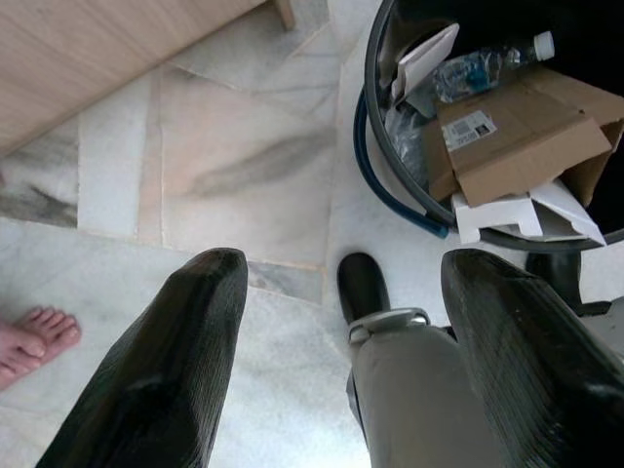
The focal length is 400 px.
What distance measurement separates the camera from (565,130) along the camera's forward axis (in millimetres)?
313

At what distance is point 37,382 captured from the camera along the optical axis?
26.59 inches

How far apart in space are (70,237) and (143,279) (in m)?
0.151

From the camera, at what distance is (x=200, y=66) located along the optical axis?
0.660 meters

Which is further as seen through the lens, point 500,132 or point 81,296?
point 81,296

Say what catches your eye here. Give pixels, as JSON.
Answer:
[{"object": "clear plastic bottle", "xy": [483, 67]}]

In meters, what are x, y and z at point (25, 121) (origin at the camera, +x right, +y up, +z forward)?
(-0.417, 0.155, 0.558)

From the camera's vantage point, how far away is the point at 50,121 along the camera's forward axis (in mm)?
589

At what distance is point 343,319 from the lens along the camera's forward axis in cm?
62.3

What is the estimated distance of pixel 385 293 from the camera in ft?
2.011

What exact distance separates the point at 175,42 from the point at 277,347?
1.573 feet

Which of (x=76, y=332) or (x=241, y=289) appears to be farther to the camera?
(x=76, y=332)

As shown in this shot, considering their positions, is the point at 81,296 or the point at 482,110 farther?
the point at 81,296

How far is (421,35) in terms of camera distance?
1.421 feet

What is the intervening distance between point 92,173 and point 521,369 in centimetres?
74.4

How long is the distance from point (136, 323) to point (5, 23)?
47.7 cm

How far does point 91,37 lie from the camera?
0.455 meters

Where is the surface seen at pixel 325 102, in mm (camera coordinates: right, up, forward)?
(14, 209, 645)
